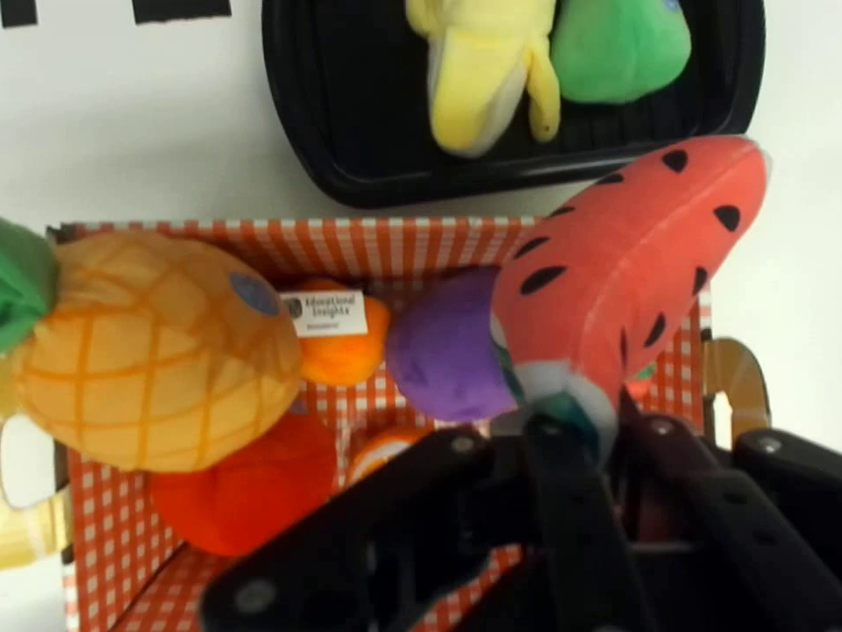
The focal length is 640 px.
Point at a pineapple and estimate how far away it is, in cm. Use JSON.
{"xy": [138, 323], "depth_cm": 20.1}
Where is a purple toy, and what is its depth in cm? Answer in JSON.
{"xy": [441, 361], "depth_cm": 28.8}
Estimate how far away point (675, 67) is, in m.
0.308
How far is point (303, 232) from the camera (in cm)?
25.5
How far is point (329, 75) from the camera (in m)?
0.345
